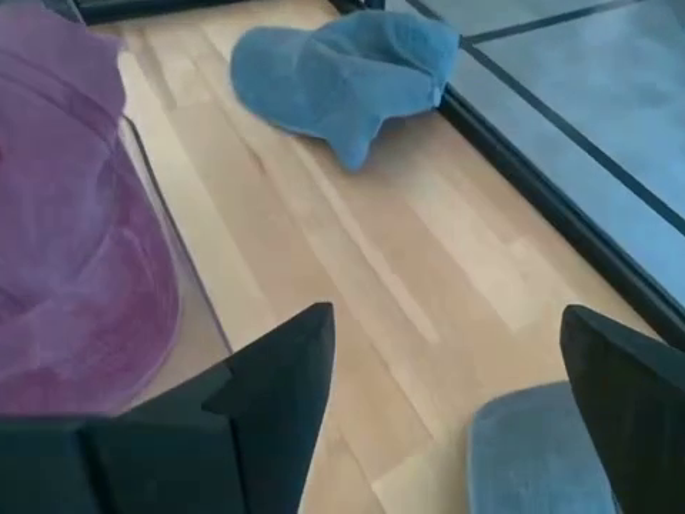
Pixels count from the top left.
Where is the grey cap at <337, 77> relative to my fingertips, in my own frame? Left 2.5 in / up 2.3 in / forward 11.9 in.
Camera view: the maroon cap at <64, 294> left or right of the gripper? Left.
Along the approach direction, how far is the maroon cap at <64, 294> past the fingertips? Approximately 3.9 in.
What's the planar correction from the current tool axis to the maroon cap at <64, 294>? Left 6.6 in / down 1.5 in.
